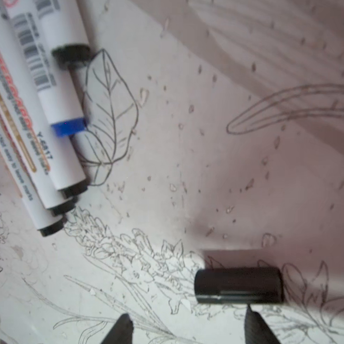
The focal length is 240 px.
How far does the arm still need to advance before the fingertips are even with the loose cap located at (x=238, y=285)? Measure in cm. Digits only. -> 0.7
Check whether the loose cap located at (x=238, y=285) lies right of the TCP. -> yes
